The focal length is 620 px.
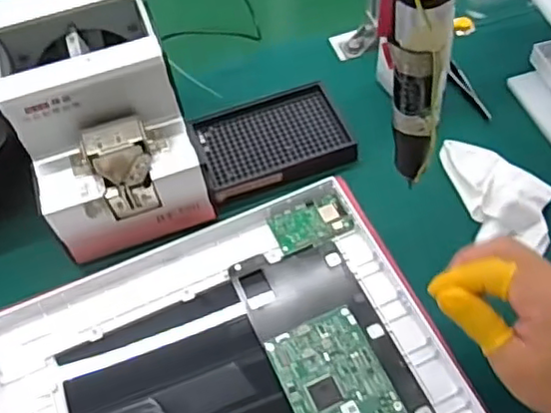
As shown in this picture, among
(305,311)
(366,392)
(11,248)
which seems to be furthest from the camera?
(11,248)

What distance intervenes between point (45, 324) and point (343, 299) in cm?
23.0

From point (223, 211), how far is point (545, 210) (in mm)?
271

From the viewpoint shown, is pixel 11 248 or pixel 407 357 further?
pixel 11 248

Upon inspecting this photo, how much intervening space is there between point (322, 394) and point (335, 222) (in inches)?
5.73

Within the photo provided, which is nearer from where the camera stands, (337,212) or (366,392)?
(366,392)

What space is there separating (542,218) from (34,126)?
403mm

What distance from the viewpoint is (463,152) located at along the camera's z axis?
547mm

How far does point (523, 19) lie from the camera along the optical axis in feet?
1.971

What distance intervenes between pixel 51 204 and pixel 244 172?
0.550ft

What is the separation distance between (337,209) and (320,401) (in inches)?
6.40

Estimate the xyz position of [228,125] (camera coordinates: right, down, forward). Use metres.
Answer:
(-0.044, -0.077, 0.590)

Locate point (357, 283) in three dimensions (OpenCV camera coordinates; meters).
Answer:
(0.065, 0.061, 0.486)

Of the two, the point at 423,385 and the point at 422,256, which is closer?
the point at 423,385

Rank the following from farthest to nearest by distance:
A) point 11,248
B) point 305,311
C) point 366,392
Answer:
1. point 11,248
2. point 305,311
3. point 366,392

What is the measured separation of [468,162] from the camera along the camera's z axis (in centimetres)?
54.0

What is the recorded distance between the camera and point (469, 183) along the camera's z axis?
52.8cm

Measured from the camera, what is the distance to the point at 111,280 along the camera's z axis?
50.6 centimetres

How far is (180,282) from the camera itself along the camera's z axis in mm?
502

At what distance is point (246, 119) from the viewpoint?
1.945ft

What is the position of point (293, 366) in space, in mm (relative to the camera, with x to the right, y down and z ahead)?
(14, 115, 447)

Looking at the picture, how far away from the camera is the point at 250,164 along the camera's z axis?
0.566 m

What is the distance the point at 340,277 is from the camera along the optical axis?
1.611 feet
